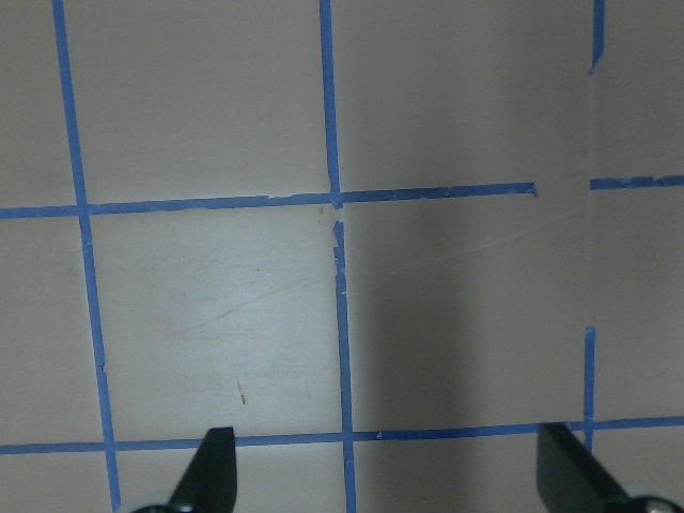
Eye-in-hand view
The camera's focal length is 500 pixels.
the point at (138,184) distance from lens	0.46 metres
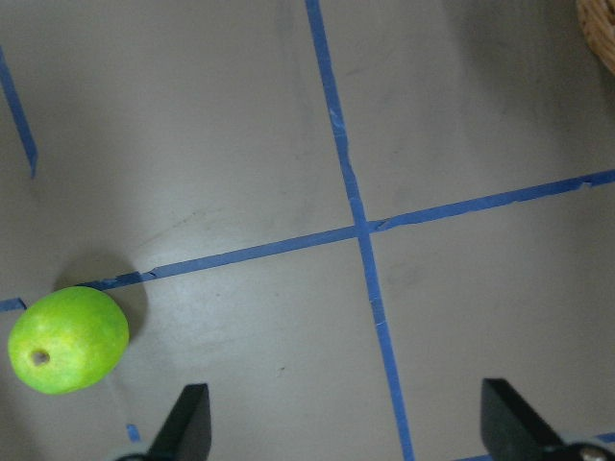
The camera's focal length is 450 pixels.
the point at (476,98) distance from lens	0.33 metres
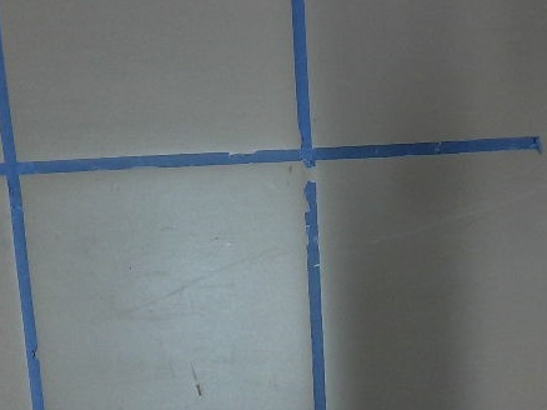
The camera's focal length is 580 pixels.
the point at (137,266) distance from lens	0.49 metres
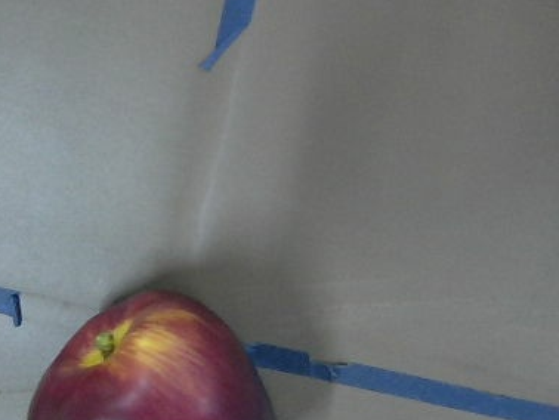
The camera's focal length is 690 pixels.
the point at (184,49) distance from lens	0.23 metres
